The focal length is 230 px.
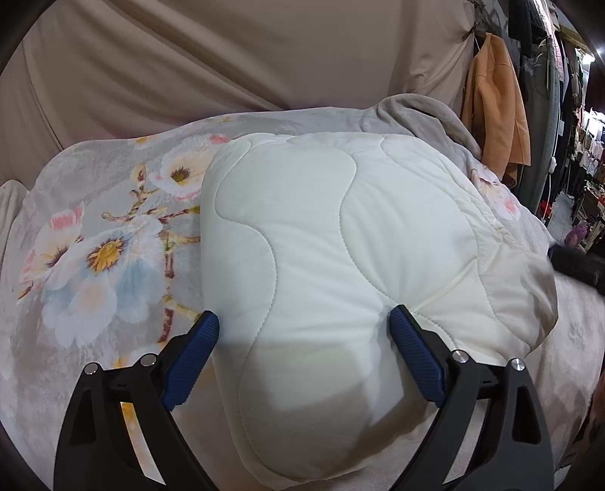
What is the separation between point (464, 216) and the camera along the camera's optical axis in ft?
0.451

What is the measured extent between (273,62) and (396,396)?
1.970 feet

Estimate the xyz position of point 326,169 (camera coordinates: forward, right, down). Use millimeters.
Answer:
(146, 16, -50)

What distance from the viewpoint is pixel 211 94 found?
16.97 inches

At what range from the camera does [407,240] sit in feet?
0.389

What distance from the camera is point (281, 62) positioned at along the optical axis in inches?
16.52

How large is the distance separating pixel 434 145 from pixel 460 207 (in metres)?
0.454

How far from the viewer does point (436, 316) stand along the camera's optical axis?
0.328 feet

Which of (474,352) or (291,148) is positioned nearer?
(474,352)

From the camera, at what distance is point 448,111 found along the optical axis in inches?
18.45

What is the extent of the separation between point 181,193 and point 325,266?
29.7 centimetres

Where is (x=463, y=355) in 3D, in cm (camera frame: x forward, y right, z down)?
(6.1, 5.7, 3.9)

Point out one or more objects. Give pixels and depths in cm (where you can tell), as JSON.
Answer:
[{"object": "cream quilted garment", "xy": [340, 227], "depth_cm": 12.2}, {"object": "beige curtain", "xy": [227, 57], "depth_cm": 36.4}, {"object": "grey floral blanket", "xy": [95, 246]}, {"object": "orange coat", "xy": [492, 106]}]

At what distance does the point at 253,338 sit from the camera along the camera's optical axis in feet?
0.301

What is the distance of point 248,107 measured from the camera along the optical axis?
1.636 feet

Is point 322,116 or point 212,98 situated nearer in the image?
point 212,98

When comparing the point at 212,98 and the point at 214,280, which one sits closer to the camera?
the point at 214,280
